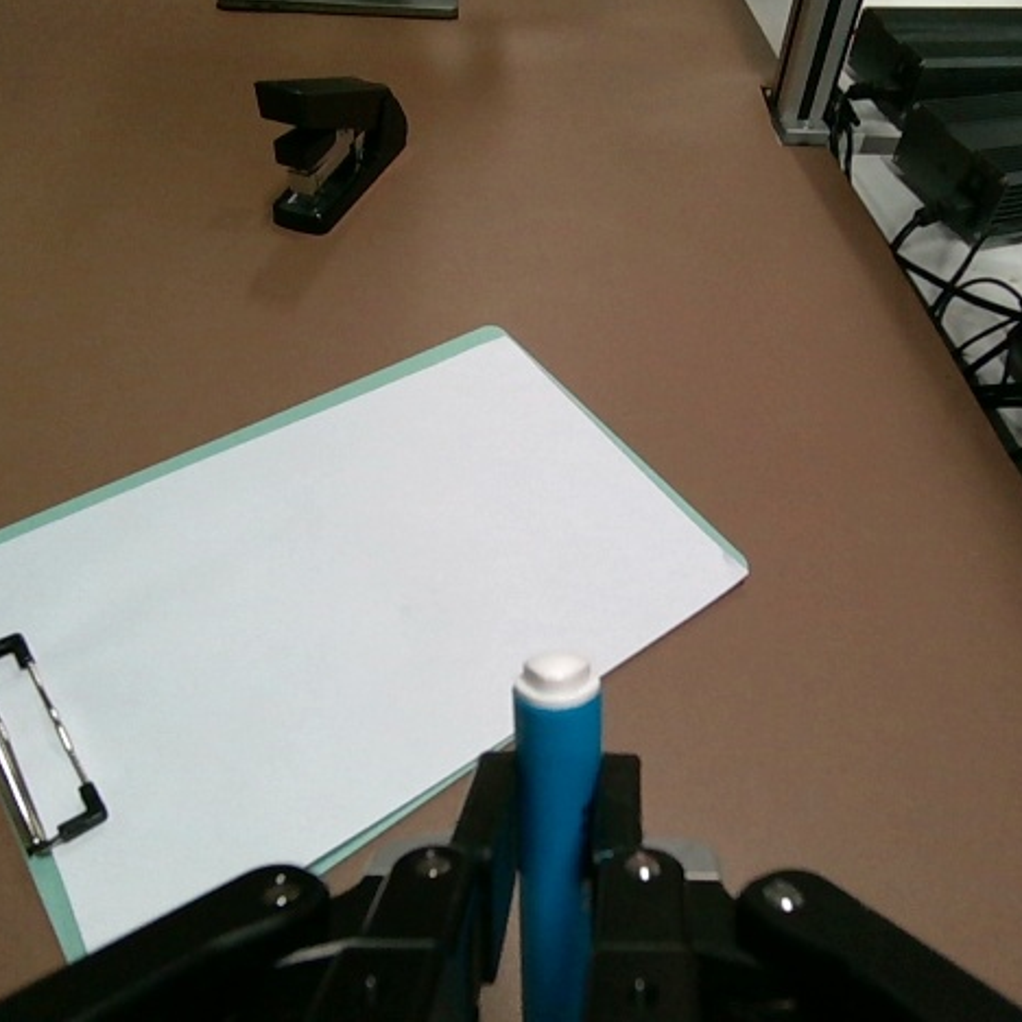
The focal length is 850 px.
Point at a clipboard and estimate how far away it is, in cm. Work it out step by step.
Location: (280, 627)
Edges: (19, 759), (667, 487)
Span in the image = √((667 − 19)² + (759 − 487)²) = 703 px
Physical span ≈ 30.0 cm
Distance from the camera = focal length × physical span / span in the image = 850 × 30.0 / 703 = 36.3 cm
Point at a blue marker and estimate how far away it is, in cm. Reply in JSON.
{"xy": [557, 684], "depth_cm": 14.3}
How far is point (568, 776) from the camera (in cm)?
14.4
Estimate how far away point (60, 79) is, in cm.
64.0
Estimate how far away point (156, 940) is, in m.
0.10
